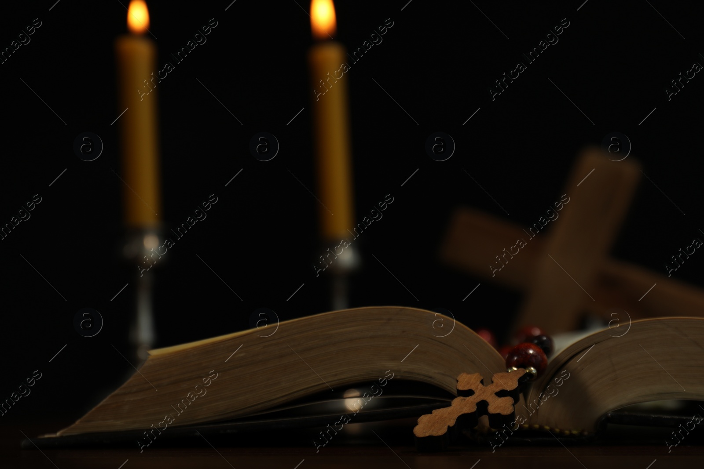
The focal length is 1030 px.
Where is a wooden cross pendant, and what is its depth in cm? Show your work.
Position in the image: (471, 408)
Opposite edges: (416, 440), (527, 376)
Apparent size = √((527 - 416)² + (440 - 376)²) = 128 px
Physical size ≈ 4.0 cm
Depth = focal length · physical size / apparent size = 1030 · 4.0 / 128 = 32.2 cm
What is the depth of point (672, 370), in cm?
32.8
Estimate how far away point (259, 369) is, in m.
0.339
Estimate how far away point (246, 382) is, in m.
0.340
